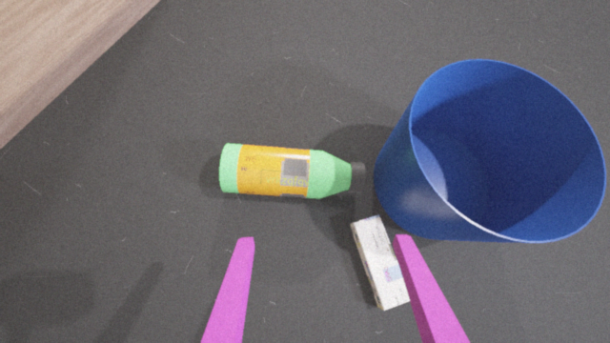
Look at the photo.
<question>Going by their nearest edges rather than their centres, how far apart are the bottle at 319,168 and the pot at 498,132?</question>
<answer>approx. 17 millimetres</answer>
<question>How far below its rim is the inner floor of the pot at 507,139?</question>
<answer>approx. 99 millimetres</answer>
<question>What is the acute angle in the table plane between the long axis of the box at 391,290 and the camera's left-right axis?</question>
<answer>approx. 73 deg</answer>
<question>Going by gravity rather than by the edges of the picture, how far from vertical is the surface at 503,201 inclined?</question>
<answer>approx. 5 deg</answer>
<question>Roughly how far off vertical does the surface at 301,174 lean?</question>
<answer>approx. 68 deg</answer>
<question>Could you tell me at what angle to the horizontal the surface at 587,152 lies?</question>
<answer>approx. 86 deg</answer>
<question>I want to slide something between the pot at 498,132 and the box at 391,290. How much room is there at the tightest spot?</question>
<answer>approx. 13 millimetres</answer>
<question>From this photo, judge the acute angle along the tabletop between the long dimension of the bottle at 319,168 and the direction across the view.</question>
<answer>approx. 3 deg</answer>
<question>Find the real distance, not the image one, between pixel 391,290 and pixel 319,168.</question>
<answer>approx. 127 millimetres</answer>
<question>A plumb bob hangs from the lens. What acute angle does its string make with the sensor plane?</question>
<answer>approx. 71 deg</answer>
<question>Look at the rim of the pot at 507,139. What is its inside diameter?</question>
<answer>approx. 140 millimetres</answer>
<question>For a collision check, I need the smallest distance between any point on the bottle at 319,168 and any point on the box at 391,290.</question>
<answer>approx. 25 millimetres</answer>
